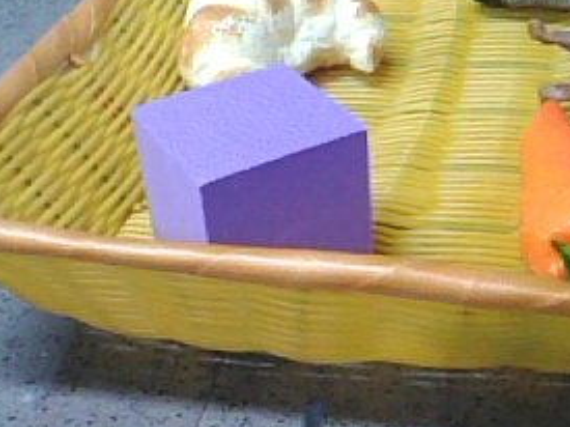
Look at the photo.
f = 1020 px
Question: Depth to the spot at (67, 5), please. Report lengths in cm. Answer in JSON.
Answer: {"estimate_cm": 61.0}

Question: What is the distance between the camera and the spot at (218, 235)? Report lengths in cm. Answer in JSON.
Answer: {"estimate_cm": 31.5}

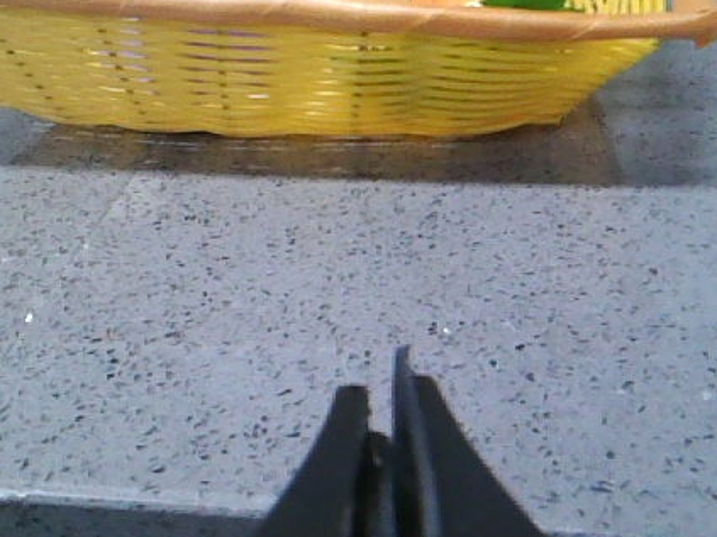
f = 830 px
Question: Depth to the spot at (53, 188), please. Report lengths in cm. Answer in JSON.
Answer: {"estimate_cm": 29.6}

Question: What is the distance between the camera and the spot at (577, 182)? Report lengths in cm. Answer in JSON.
Answer: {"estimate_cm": 29.1}

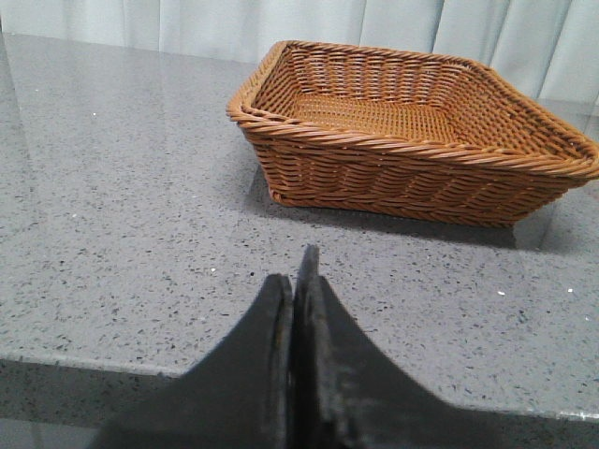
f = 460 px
Question: Depth to the spot at (286, 253), please. Report lengths in cm. Answer in JSON.
Answer: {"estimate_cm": 26.9}

Question: What is the distance between the camera and the spot at (281, 187)? Report lengths in cm. Answer in JSON.
Answer: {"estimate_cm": 31.0}

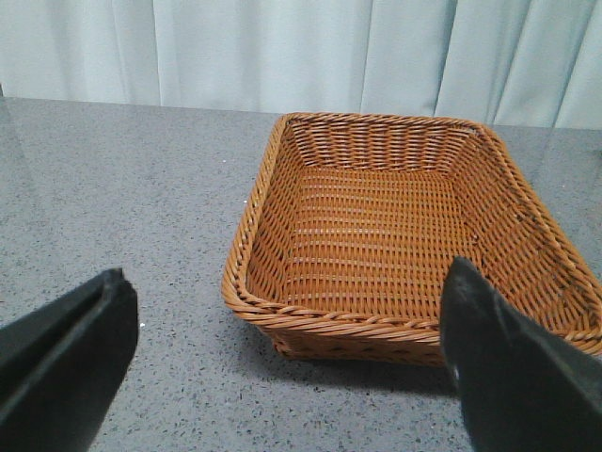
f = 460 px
Question: Depth to the spot at (418, 121), please. Report lengths in cm. Answer in JSON.
Answer: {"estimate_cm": 53.6}

Question: What is the distance between the camera and the spot at (9, 259)? Report lengths in cm. Answer in JSON.
Answer: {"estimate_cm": 40.4}

